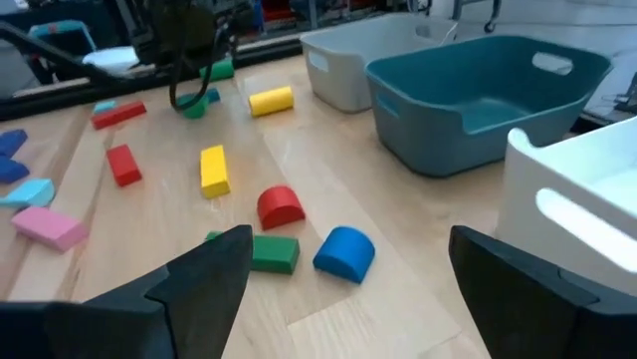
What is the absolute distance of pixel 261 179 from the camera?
33.2cm

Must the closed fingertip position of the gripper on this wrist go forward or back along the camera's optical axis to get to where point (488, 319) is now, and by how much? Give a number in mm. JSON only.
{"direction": "back", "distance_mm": 25}

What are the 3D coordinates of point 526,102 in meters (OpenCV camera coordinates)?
(0.243, -0.092, 0.375)

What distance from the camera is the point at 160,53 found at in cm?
43.7

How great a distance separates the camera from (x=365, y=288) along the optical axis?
21.6 centimetres

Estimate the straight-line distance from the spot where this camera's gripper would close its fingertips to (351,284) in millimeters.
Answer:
124

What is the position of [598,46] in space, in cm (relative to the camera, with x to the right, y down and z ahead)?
(256.9, -123.6, 293.2)

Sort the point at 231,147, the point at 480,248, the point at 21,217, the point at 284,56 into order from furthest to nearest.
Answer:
the point at 284,56
the point at 231,147
the point at 21,217
the point at 480,248

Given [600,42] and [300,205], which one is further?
[600,42]

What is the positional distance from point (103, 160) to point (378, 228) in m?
0.355

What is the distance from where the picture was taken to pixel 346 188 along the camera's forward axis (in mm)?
304

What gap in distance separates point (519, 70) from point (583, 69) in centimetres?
7.4

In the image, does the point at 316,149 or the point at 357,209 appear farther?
the point at 316,149

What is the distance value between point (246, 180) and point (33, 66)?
258.8 centimetres

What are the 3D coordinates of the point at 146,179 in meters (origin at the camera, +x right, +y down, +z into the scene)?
(-0.191, -0.001, 0.353)

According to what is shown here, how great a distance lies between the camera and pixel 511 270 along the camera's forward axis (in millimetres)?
75

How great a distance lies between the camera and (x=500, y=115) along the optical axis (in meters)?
0.383

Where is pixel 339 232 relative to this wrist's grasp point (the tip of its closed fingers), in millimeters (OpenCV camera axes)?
(4, 19, 125)

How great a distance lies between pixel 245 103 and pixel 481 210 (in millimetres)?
373

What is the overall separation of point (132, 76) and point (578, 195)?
67.7cm

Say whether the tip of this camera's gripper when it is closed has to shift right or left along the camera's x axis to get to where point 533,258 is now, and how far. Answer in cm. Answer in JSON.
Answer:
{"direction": "right", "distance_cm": 4.2}

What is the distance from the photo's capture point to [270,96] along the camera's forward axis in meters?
0.446

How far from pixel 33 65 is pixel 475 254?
2.838 meters

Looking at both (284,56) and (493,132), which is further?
(284,56)

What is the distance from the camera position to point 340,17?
11.968ft

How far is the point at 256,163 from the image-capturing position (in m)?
0.358

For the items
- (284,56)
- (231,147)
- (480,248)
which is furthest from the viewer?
(284,56)
